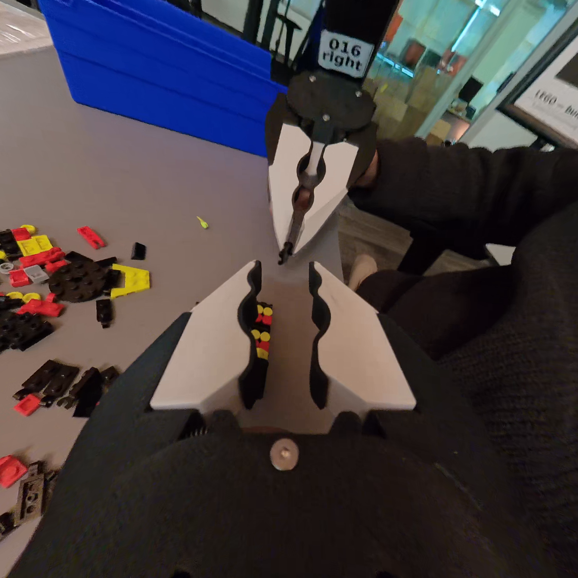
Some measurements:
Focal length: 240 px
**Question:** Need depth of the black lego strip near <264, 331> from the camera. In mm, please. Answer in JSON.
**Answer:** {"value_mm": 195}

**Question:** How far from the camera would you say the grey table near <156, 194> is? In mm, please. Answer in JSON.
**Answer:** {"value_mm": 259}

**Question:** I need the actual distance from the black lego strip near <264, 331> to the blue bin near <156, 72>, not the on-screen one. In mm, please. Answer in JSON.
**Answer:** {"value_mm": 340}

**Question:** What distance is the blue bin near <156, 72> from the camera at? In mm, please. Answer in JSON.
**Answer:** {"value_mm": 291}

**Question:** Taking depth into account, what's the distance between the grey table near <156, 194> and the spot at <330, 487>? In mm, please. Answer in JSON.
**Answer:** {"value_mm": 294}

